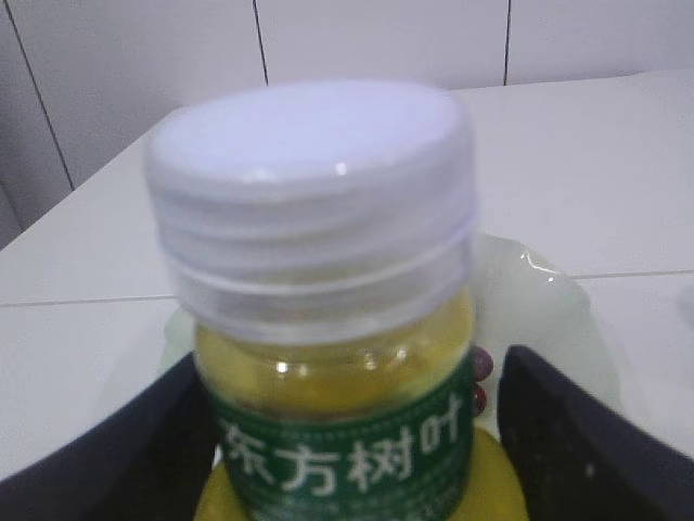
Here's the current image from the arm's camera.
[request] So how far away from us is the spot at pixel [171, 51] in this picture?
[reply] Approx. 88.2 cm
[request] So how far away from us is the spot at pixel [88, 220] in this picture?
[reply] Approx. 55.7 cm
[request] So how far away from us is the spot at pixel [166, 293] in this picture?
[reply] Approx. 42.2 cm
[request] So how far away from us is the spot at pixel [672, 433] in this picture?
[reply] Approx. 26.2 cm
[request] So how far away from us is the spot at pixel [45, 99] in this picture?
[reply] Approx. 92.5 cm
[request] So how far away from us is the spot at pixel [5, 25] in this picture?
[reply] Approx. 86.7 cm
